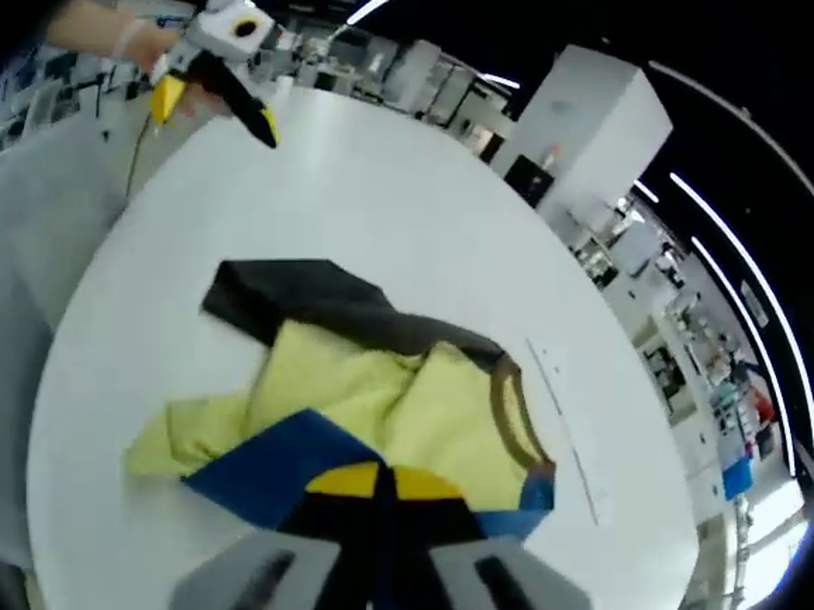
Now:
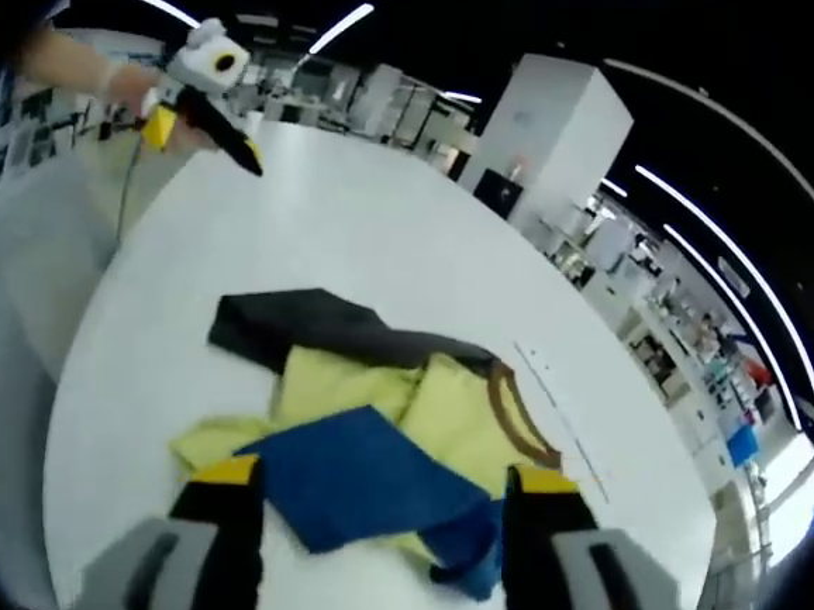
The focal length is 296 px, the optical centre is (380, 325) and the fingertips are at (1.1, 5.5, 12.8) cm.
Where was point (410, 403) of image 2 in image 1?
[404, 393]
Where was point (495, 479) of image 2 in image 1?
[482, 486]
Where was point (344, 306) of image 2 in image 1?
[349, 281]
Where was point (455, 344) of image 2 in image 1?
[463, 334]
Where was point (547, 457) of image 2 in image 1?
[541, 467]
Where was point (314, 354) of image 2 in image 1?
[309, 330]
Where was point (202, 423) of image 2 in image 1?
[169, 407]
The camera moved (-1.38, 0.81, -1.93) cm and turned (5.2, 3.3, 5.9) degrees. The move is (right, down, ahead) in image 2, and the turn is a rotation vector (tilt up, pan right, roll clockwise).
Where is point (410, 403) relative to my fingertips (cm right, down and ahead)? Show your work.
In image 1: (404, 393)
Lens distortion: too large to triangulate
Estimated depth ~ 26.4 cm
Right of the camera ~ 2.8 cm
Down from the camera ~ 7.2 cm
Offset = (right, down, depth) - fingertips = (2.8, 7.2, 26.4) - (1.1, 5.5, 12.8) = (1.7, 1.7, 13.6) cm
Between the fingers? no
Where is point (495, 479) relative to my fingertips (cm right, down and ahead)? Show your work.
In image 1: (482, 486)
Lens distortion: too large to triangulate
Estimated depth ~ 24.0 cm
Right of the camera ~ 11.0 cm
Down from the camera ~ 14.8 cm
Offset = (right, down, depth) - fingertips = (11.0, 14.8, 24.0) - (1.1, 5.5, 12.8) = (9.9, 9.3, 11.2) cm
Between the fingers? no
